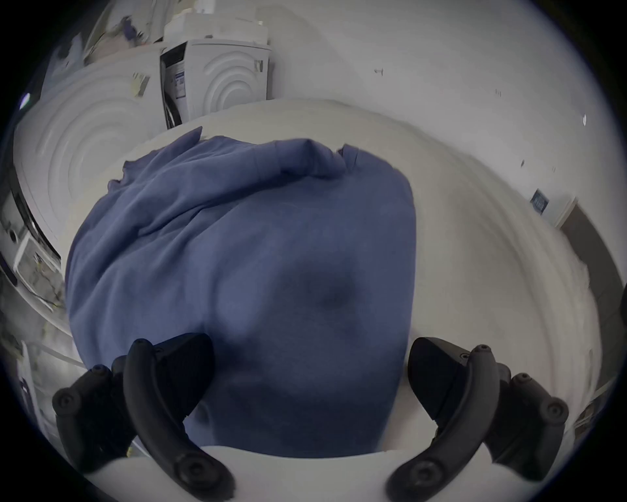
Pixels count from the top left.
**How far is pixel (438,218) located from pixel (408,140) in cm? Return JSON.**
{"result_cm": 38.2}

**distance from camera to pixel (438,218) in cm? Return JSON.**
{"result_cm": 18.9}

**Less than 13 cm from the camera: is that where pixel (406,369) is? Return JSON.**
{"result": true}

